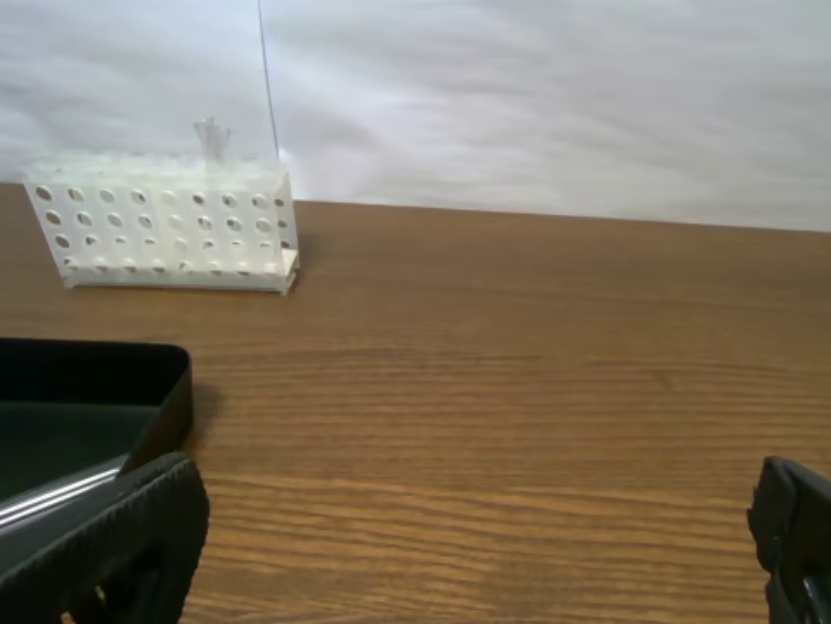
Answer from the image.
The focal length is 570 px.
Along whichever side is longest, how long is the white perforated plastic rack located at (154, 219)? Report lengths in mm. I make the white perforated plastic rack located at (154, 219) about 192mm.
